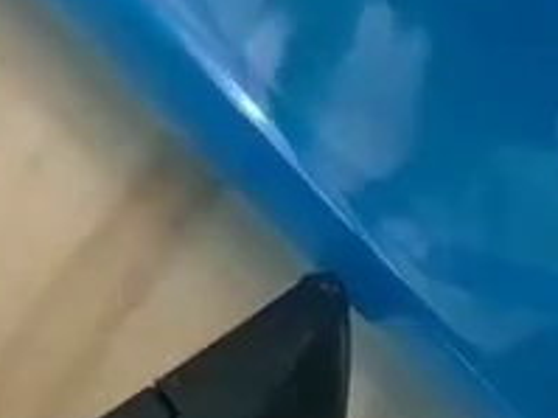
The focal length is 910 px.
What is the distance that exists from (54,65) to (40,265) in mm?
25

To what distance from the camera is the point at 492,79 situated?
5.62 inches

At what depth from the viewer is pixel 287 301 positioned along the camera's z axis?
0.321ft

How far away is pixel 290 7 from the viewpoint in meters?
0.132

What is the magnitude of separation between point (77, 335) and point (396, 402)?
0.044 meters

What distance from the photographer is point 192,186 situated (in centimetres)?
12.4

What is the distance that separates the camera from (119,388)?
0.372 ft

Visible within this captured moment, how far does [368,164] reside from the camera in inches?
5.11

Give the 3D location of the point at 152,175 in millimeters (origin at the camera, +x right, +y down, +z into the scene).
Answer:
(-16, -4, 122)

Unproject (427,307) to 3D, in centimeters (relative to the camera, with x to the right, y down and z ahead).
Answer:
(2.1, 1.4, 12.6)

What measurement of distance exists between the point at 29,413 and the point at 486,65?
83 mm

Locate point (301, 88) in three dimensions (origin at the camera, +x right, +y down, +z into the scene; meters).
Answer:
(0.003, -0.017, 0.129)

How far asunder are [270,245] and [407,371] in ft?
0.088

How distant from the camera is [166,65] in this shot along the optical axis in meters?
0.119

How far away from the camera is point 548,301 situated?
5.34 inches

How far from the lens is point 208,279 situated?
0.122m
